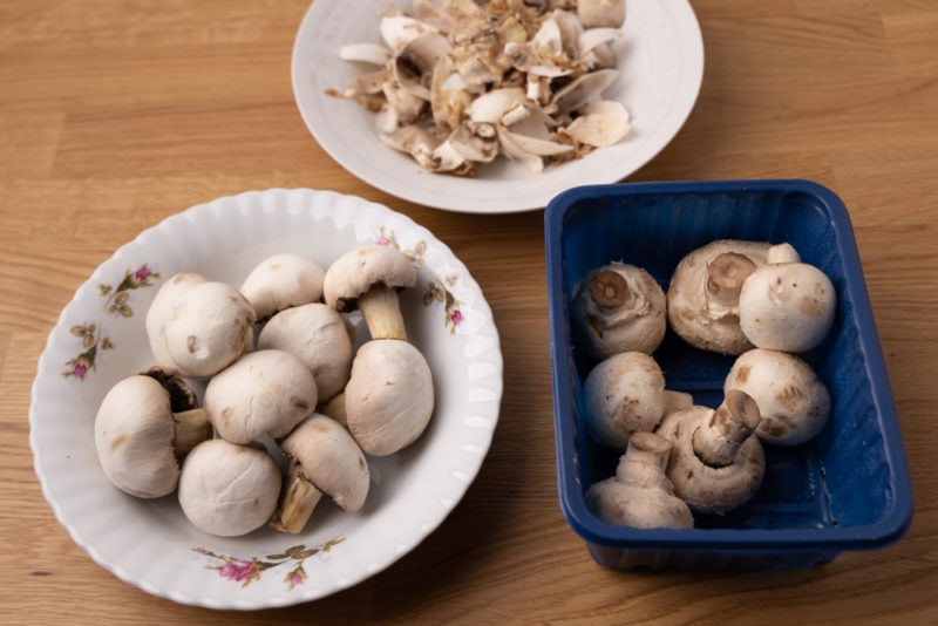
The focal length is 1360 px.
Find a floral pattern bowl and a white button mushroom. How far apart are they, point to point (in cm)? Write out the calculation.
Floral pattern bowl: pixel (328, 533), depth: about 56.5 cm
White button mushroom: pixel (148, 431), depth: about 54.8 cm
Offset across the image: about 8.3 cm
Depth offset = 56.5 - 54.8 = 1.7 cm
Straight-line distance = sqrt(offset across the image^2 + depth offset^2) = sqrt(8.3^2 + 1.7^2) = 8.5 cm
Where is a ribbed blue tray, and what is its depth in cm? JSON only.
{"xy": [847, 360], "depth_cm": 54.6}
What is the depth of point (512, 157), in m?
0.674
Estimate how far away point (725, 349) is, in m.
0.587
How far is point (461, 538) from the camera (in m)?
0.577
